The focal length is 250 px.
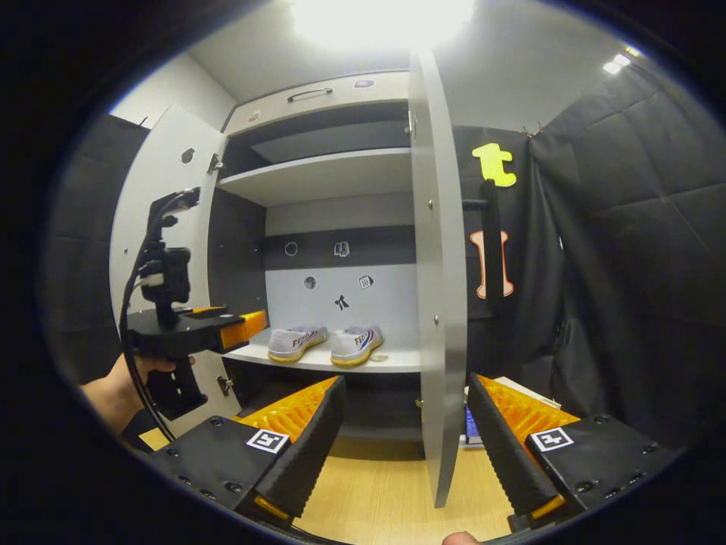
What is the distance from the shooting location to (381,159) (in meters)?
0.444

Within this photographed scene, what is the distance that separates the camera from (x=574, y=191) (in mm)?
620

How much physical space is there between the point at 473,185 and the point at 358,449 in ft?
3.902

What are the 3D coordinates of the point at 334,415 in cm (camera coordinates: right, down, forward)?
(-2.1, 9.3, 11.7)

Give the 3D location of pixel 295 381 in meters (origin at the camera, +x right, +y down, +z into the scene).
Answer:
(-0.224, 0.372, 0.658)

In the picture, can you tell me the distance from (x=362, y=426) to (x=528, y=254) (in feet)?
3.225

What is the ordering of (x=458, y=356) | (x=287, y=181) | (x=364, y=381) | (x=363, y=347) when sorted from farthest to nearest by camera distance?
(x=364, y=381) > (x=287, y=181) > (x=363, y=347) > (x=458, y=356)

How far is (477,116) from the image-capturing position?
0.968m

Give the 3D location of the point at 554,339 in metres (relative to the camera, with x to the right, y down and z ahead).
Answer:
(0.821, 0.337, 0.767)

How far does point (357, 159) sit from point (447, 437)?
515 mm

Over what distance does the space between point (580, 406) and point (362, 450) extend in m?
0.876

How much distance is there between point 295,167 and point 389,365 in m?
0.486

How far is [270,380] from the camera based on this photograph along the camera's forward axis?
0.635 metres

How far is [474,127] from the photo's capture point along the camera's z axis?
970mm

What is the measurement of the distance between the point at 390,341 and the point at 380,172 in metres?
0.443

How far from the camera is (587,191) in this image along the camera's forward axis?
53.7 cm

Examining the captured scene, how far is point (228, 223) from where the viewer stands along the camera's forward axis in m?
0.551

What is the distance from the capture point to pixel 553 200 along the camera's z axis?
788 millimetres

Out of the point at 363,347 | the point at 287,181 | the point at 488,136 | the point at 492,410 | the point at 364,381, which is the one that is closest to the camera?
the point at 492,410

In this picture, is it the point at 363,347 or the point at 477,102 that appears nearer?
the point at 363,347

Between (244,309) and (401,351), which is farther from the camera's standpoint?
(244,309)

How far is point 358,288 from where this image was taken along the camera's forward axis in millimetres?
676

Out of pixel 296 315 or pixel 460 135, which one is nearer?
pixel 296 315
